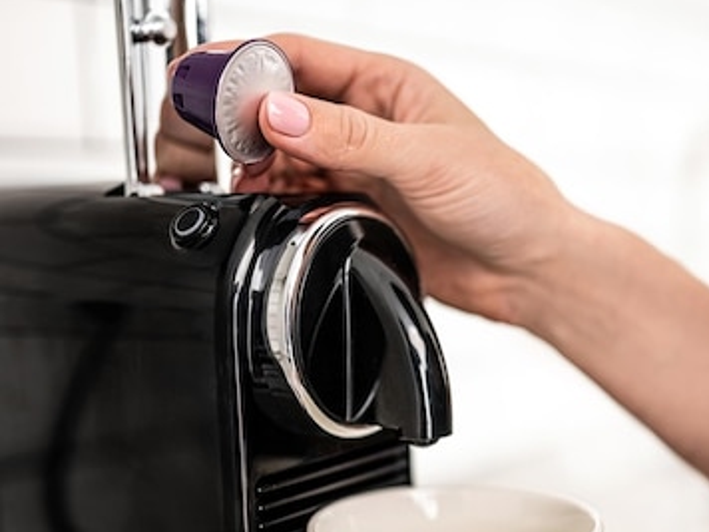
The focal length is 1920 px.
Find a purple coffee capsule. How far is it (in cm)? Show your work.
Pixel: (232, 94)
Edges: (224, 148), (247, 40)
Size in pixels = √((247 - 224)² + (148 - 40)²) = 110 px
Actual size ≈ 3.4 cm
Depth = focal length × actual size / size in pixels = 1920 × 3.4 / 110 = 59.3 cm
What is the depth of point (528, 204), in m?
0.72
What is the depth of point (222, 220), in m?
0.58
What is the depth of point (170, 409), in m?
0.60
